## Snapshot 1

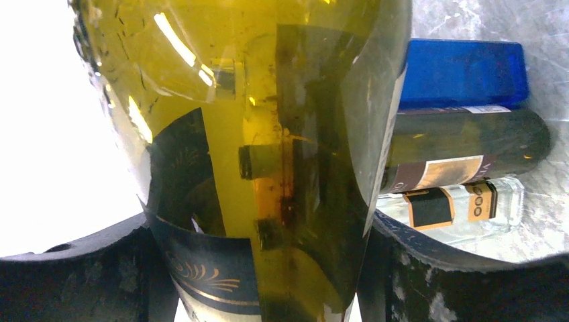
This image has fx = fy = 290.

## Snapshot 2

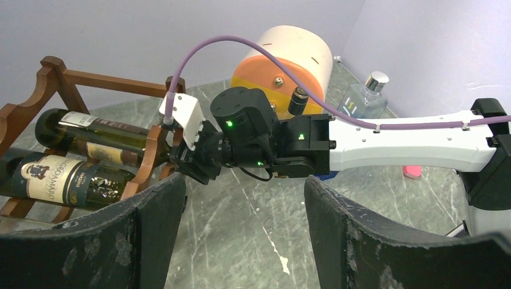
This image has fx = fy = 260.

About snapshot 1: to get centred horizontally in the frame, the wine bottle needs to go left.
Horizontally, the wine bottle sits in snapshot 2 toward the left.
